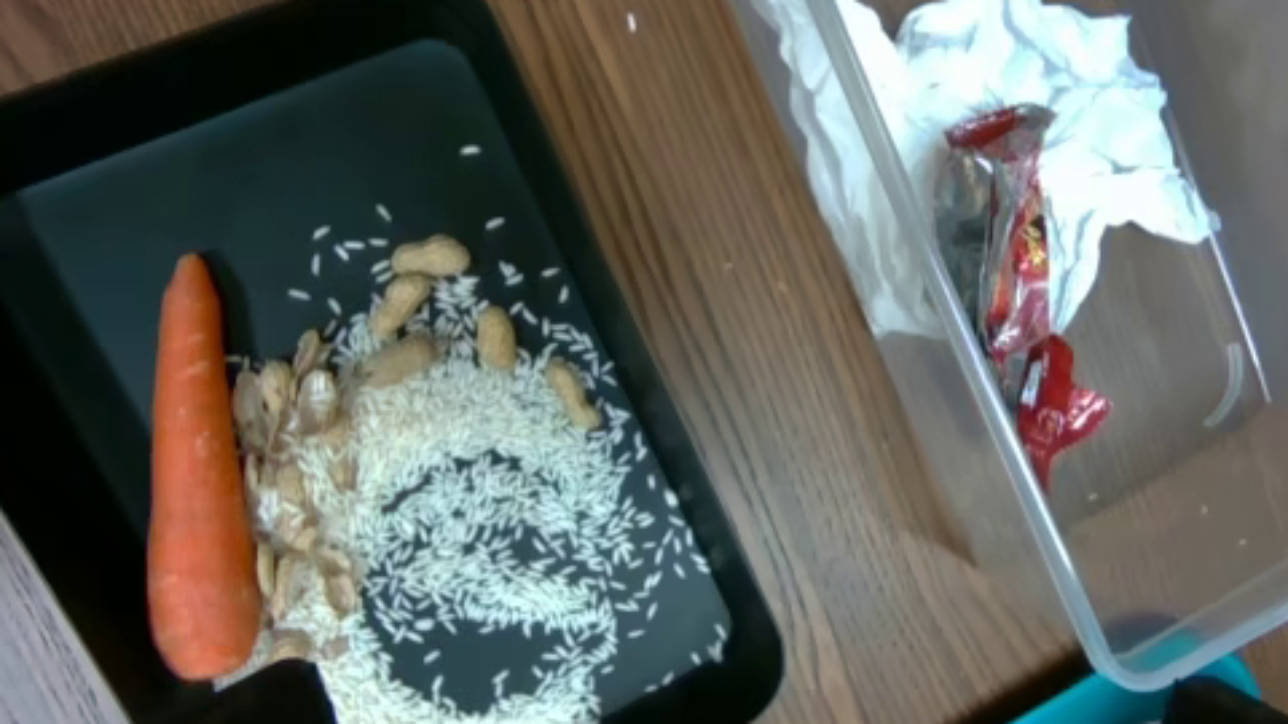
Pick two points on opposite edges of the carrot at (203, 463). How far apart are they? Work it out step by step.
Real size ≈ 13.1 cm
Opposite edges: (203, 266), (203, 677)
Apparent size = 677 - 266 = 411 px
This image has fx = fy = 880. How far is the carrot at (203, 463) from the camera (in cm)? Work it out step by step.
Depth = focal length × real size / apparent size = 880 × 13.1 / 411 = 28.0 cm
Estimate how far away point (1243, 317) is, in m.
0.386
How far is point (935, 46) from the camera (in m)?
0.331
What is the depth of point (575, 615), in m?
0.323
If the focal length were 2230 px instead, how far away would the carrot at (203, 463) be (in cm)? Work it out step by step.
Depth = focal length × real size / apparent size = 2230 × 13.1 / 411 = 71.1 cm
